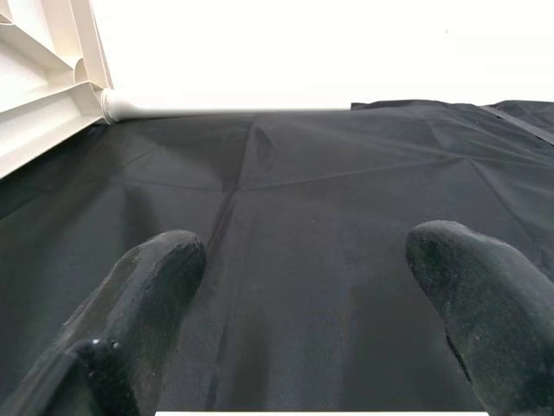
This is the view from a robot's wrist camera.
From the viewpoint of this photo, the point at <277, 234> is 22.1 cm away.
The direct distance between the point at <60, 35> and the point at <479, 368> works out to 52.5 cm.
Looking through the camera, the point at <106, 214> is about 25.1 cm away.
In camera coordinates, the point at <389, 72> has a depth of 52.6 cm.
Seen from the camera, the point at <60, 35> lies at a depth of 42.4 cm.
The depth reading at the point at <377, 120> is 41.6 cm.
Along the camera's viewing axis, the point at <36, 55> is 38.5 cm out.
